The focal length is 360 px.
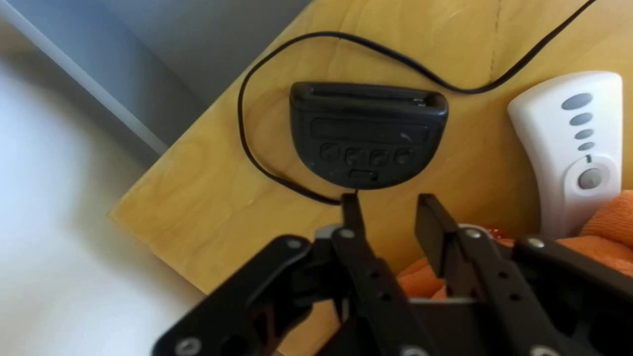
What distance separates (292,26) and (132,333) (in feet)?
0.882

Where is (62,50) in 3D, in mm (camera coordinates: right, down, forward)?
(-219, -110, 309)

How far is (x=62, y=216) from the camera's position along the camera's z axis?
12.45 inches

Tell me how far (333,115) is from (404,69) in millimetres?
65

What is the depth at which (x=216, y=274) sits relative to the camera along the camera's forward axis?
30.2cm

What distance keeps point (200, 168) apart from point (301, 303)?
17.6 cm

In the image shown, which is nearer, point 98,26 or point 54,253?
point 54,253

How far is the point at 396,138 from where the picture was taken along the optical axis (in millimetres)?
218

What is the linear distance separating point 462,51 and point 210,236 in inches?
8.94

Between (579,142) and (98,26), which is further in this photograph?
(98,26)

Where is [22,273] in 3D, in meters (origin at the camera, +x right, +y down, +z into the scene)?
(-0.216, 0.068, 0.264)

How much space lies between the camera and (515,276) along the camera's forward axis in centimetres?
9.6

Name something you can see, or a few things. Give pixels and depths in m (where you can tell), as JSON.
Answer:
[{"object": "button", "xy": [378, 157], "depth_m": 0.223}, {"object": "table", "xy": [208, 198], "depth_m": 0.277}, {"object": "alarm clock", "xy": [368, 136], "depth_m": 0.219}, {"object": "cord", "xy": [326, 33]}]

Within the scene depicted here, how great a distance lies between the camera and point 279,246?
11.7 centimetres

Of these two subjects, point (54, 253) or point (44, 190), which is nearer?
point (54, 253)

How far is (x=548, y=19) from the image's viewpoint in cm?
23.1

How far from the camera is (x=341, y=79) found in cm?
24.4

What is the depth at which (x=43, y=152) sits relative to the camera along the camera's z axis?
1.134ft
